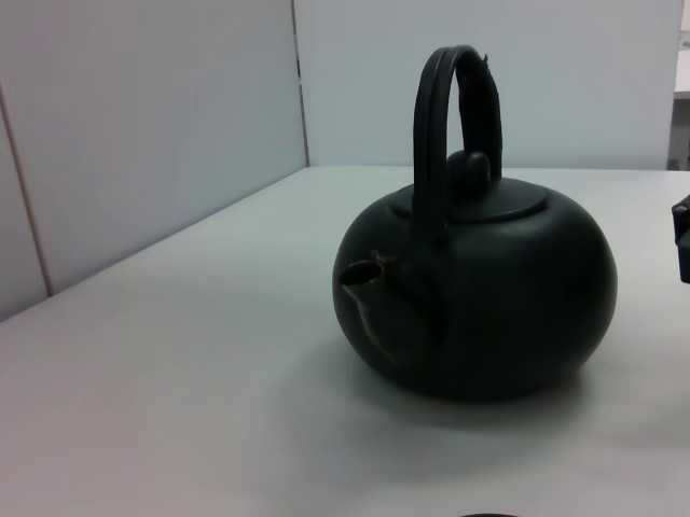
Depth to the teapot near (475, 302), please. Use cm.
=> 26.6 centimetres.
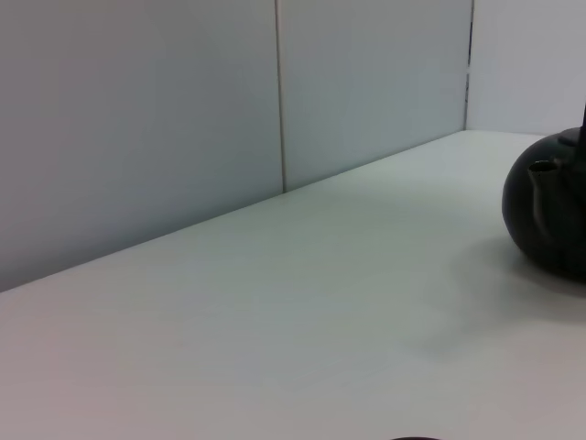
Depth to the grey panelled wall near (183, 111), please. Use cm.
=> 49.0 centimetres.
